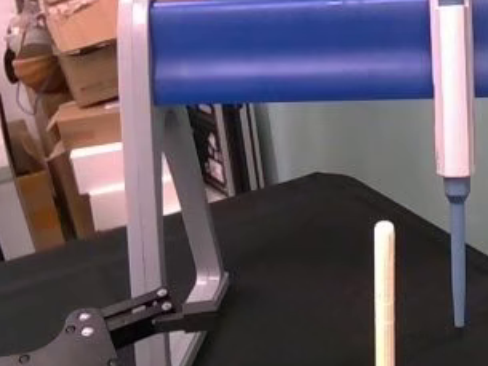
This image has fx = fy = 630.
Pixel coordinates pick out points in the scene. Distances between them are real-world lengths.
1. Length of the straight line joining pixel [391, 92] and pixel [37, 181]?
around 186.1 cm
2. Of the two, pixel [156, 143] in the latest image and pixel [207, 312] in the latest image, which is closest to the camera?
pixel [207, 312] in the latest image
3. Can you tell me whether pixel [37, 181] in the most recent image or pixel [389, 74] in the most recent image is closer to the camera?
pixel [389, 74] in the most recent image
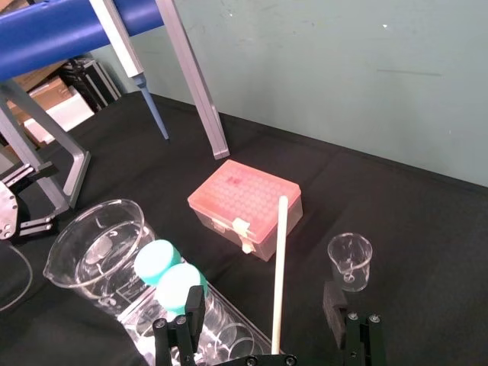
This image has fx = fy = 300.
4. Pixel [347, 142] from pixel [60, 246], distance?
around 72.5 cm
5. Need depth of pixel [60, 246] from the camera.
around 28.1 cm
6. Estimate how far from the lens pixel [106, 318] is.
around 34.4 cm
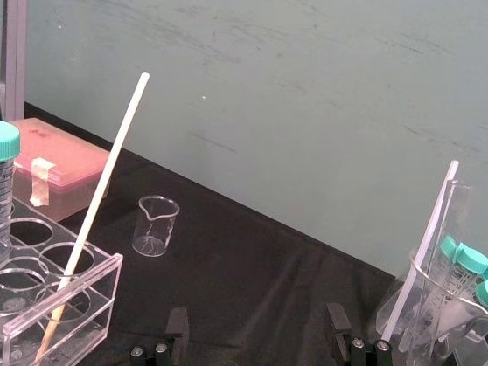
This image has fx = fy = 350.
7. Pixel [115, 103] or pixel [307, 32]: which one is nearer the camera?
pixel [307, 32]
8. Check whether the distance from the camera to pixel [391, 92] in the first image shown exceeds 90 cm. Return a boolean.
false
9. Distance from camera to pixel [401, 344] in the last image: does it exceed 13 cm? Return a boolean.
true
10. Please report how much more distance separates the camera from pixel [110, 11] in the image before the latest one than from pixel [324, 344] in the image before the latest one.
around 9.3 cm
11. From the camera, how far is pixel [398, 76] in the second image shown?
around 60.4 cm
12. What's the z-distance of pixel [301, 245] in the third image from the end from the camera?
around 65.0 cm
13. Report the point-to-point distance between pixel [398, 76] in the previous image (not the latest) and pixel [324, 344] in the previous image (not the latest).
around 55.0 cm
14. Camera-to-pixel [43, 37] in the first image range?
around 195.2 cm
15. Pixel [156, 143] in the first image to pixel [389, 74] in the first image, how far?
around 16.0 cm
